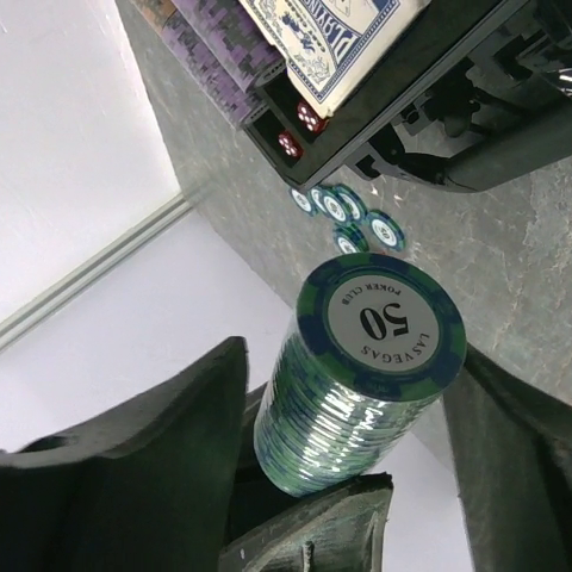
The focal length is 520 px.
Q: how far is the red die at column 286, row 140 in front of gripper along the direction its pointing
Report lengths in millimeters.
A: Roughly 197 mm ahead of the tips.
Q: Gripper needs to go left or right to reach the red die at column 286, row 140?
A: Left, as far as I can tell.
